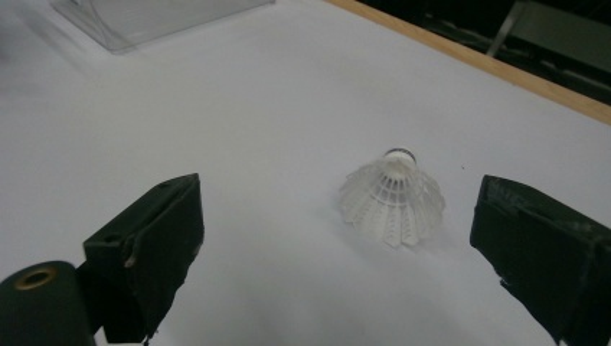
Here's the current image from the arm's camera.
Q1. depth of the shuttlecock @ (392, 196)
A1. about 9.3 inches

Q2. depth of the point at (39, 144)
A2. about 9.5 inches

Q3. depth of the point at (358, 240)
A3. about 8.4 inches

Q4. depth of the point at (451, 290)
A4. about 7.7 inches

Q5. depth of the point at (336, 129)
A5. about 11.3 inches

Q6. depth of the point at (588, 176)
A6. about 11.0 inches

